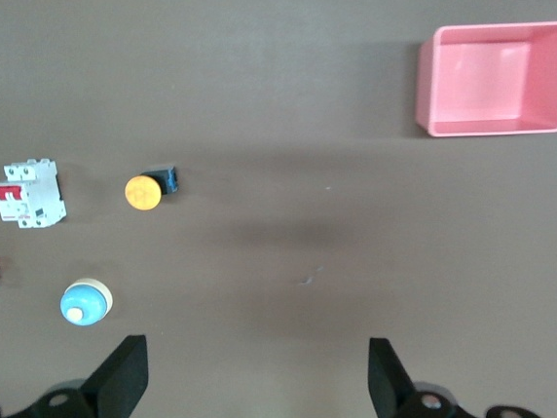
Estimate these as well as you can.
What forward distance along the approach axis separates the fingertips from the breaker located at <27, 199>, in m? about 0.276 m
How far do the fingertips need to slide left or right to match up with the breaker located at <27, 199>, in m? left 0.285 m
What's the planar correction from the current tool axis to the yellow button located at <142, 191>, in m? left 0.146 m, then up 0.051 m
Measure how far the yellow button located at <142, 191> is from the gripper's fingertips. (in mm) about 304 mm
